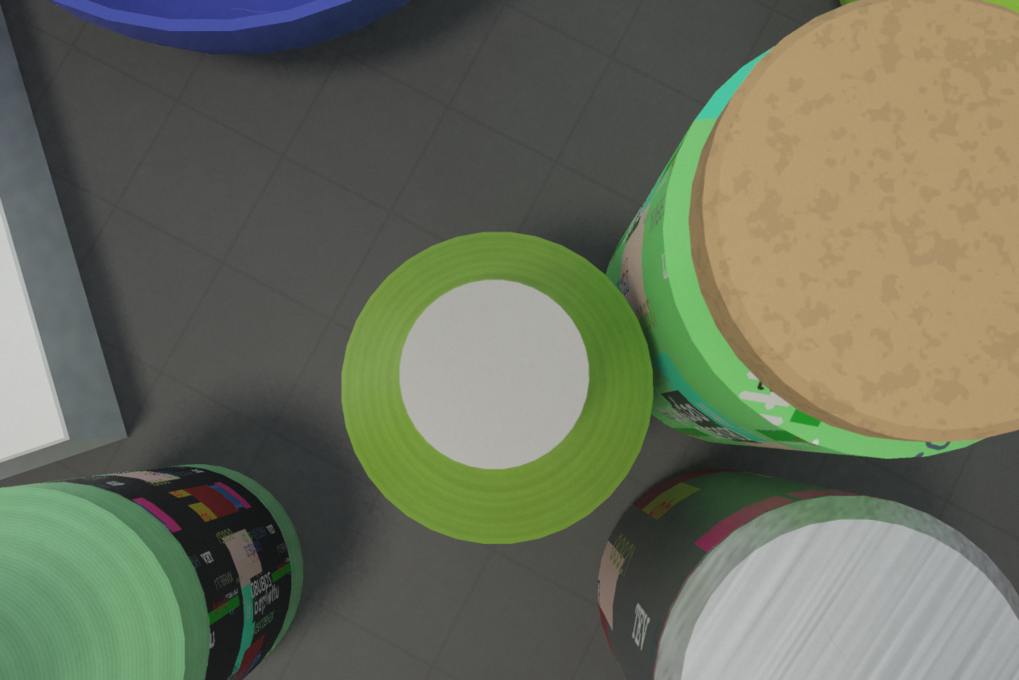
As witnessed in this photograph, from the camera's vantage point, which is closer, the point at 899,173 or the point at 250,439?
the point at 899,173

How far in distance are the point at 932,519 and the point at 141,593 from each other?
15.1cm

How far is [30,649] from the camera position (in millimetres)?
148

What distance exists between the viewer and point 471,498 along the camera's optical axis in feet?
0.534

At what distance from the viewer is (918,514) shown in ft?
0.539

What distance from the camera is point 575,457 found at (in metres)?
0.161

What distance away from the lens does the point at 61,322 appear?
253mm

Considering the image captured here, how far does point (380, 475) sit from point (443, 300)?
0.050 meters

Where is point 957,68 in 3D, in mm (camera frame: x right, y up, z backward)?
(74, 45, -144)

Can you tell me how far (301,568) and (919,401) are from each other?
191 mm

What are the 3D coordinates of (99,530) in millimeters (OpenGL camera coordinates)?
(-79, -37, -168)

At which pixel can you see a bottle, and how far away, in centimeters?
(497,388), 13.7 centimeters

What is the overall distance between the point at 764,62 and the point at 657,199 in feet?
0.120

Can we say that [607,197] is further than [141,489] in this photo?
Yes

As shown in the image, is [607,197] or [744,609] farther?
[607,197]

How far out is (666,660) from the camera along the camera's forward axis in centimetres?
16.1

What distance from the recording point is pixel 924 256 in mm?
141

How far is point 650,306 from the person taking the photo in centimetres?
18.4
